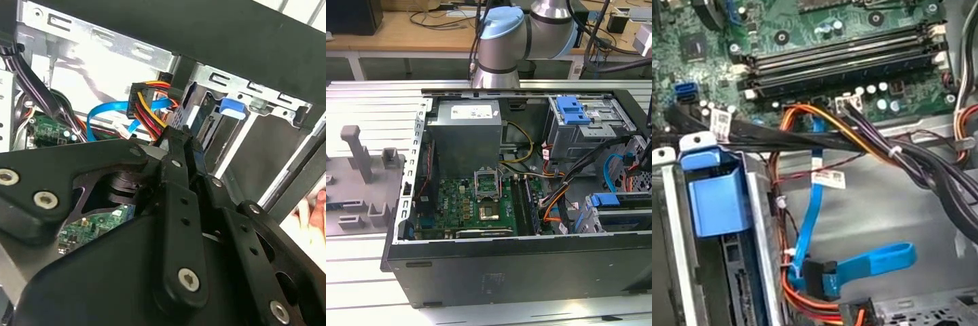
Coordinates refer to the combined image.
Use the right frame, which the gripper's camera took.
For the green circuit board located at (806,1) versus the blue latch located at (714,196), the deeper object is the green circuit board.
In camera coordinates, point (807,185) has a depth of 0.353m.
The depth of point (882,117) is 0.341m.
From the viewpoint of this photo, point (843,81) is 0.331m away.
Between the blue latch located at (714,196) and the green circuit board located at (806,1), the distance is 0.212m.
